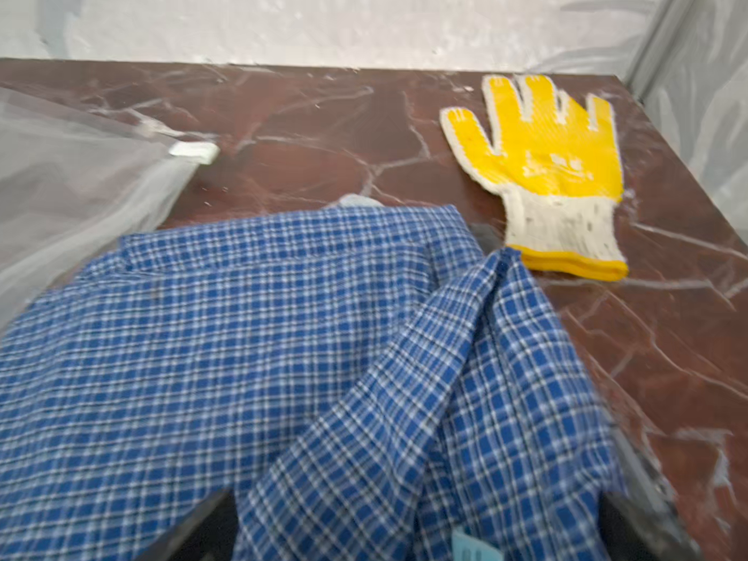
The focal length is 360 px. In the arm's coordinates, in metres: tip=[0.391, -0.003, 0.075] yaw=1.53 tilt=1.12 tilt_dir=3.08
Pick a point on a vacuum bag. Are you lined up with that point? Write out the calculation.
Vacuum bag: pixel (20, 200)
Spot straight below the gripper: (407, 537)
Gap right in the image: about -0.261 m
Gap up in the image: about 0.172 m
Image right, in the arm's axes = (cos(yaw), sin(yaw)) = (cos(1.53), sin(1.53)) = (0.041, 0.999)
Image up, in the arm's axes = (-sin(yaw), cos(yaw)) = (-0.999, 0.041)
Move = gap right * image right + gap up * image up = -0.261 * (0.041, 0.999) + 0.172 * (-0.999, 0.041) = (-0.183, -0.254) m
Target = tip + move = (0.391, -0.003) + (-0.183, -0.254) = (0.208, -0.257) m
Length of the move = sqrt((-0.183)^2 + (-0.254)^2) = 0.313 m
Lined up (within 0.02 m)? 0.313 >= 0.02, so no
